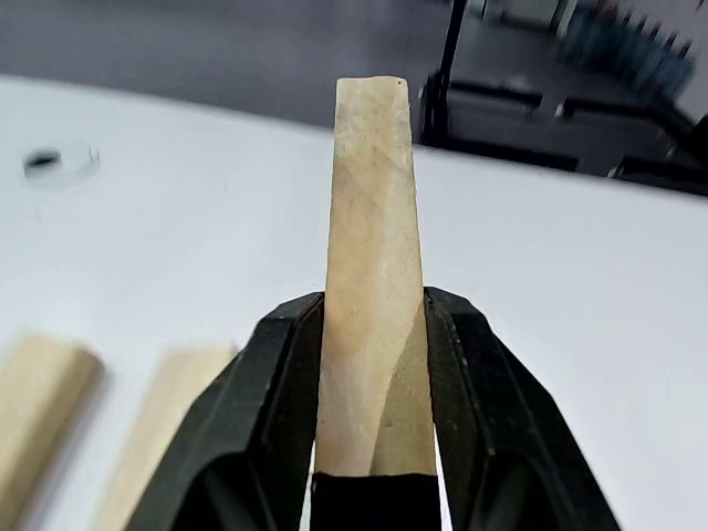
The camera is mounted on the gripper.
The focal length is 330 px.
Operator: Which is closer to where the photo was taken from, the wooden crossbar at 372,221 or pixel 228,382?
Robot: pixel 228,382
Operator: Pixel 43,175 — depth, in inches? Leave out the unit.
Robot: 11.3
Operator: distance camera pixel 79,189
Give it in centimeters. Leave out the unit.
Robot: 27.9
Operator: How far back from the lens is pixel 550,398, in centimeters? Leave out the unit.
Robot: 6.3
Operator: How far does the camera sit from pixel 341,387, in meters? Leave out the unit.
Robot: 0.084
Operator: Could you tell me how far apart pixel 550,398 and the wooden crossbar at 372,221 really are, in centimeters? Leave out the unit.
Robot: 6.9
